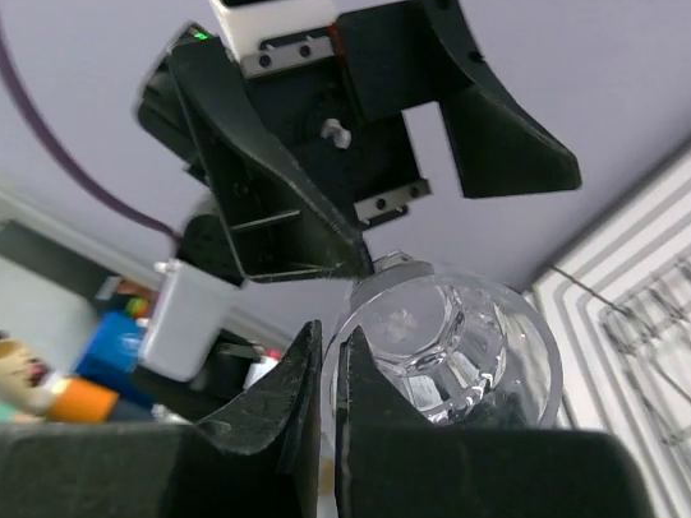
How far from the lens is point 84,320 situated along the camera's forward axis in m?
3.052

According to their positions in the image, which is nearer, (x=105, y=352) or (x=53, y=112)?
(x=53, y=112)

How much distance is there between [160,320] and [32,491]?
0.429 m

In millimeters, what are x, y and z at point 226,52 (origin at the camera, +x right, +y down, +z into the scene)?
(-48, -83, 204)

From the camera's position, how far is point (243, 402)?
8.6cm

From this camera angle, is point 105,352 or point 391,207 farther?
point 105,352

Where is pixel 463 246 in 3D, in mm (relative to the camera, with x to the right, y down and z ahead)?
(176, -18, 751)

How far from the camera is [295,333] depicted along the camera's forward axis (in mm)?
889

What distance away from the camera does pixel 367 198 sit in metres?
0.250

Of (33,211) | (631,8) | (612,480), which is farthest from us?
(33,211)

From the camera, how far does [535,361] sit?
15.5 cm

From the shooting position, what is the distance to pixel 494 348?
6.42 inches

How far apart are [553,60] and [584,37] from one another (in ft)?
0.128

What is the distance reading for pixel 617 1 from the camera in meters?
0.552

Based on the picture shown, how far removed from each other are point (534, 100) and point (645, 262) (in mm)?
236

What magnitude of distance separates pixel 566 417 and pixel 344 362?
0.540 m

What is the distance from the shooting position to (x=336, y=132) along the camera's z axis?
0.805 feet

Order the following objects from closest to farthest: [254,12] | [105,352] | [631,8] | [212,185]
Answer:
[212,185] → [254,12] → [631,8] → [105,352]

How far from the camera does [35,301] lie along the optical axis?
2960 millimetres

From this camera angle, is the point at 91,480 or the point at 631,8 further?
the point at 631,8

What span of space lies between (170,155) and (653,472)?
67.8cm

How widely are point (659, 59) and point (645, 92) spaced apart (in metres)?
0.038

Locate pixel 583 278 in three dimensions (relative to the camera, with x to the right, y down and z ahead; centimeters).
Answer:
(31.3, 2.6, 65.3)
